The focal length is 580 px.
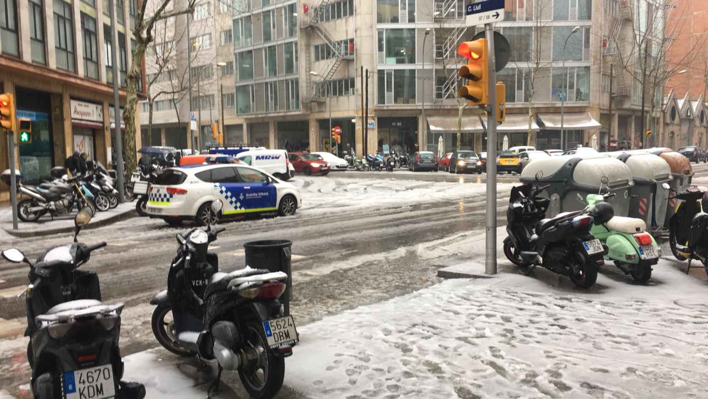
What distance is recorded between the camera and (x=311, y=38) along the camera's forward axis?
56.2 meters

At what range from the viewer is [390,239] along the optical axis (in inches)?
449

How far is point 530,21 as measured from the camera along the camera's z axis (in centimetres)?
5006

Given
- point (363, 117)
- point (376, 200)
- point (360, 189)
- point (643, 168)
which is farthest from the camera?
point (363, 117)

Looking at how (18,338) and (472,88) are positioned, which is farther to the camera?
(472,88)

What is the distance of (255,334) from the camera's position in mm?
3930

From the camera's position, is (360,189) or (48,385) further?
(360,189)

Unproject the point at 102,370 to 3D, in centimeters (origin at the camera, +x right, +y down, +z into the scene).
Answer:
(-136, 93, 313)

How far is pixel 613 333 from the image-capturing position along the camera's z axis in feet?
17.4

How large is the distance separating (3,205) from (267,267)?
58.3ft

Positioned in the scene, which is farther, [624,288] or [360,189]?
[360,189]

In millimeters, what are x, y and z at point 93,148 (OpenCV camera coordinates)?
(-13579, -2651, 30094)

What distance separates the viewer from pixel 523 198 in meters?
8.12

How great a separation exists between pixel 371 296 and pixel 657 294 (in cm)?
336

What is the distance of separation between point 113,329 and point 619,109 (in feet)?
199

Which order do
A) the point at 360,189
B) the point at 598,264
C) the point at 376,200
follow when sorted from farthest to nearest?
the point at 360,189, the point at 376,200, the point at 598,264

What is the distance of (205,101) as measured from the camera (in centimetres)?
6806

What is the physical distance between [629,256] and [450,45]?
46.0 m

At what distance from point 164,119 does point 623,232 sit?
7272 cm

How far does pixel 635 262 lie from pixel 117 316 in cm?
634

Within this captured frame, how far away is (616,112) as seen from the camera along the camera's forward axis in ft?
186

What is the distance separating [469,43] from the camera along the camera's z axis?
23.9 ft

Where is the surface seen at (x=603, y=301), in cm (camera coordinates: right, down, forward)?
(280, 115, 648)
